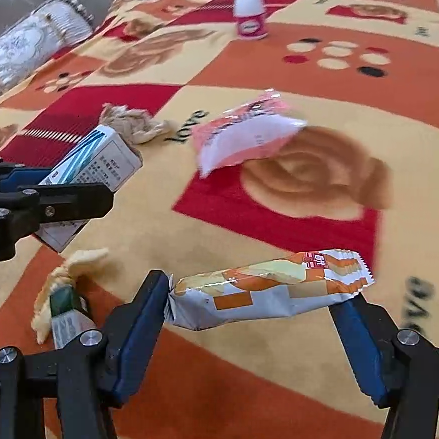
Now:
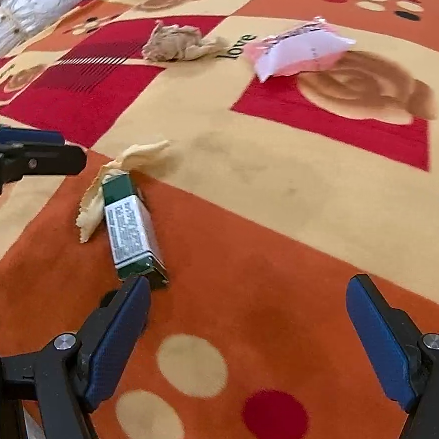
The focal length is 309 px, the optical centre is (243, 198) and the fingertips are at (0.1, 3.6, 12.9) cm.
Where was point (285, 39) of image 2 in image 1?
[228, 127]
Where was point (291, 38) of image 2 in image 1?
[235, 125]
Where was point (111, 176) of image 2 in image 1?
[57, 285]
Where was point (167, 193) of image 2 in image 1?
[108, 302]
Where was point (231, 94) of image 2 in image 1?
[173, 192]
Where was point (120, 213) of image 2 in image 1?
[63, 327]
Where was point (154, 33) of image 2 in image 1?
[102, 116]
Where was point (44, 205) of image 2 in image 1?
[7, 299]
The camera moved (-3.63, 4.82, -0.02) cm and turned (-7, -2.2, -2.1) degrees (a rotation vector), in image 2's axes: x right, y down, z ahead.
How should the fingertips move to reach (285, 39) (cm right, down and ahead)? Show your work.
Same point in image 1: (228, 127)
Lens distortion: too large to triangulate
Depth by eye ≈ 23.4 cm
Right of the camera ≈ 3.6 cm
Down from the camera ≈ -13.5 cm
Offset = (right, down, depth) − fingertips = (3.6, -13.5, 23.4) − (0.1, 3.6, 12.9) = (3.5, -17.1, 10.5) cm
Between the fingers? no
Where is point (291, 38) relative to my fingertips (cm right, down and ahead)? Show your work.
Same point in image 1: (235, 125)
Lens distortion: too large to triangulate
Depth by eye ≈ 23.3 cm
Right of the camera ≈ 4.1 cm
Down from the camera ≈ -13.5 cm
Offset = (right, down, depth) − fingertips = (4.1, -13.5, 23.3) − (0.1, 3.6, 12.9) = (4.0, -17.1, 10.4) cm
Between the fingers? no
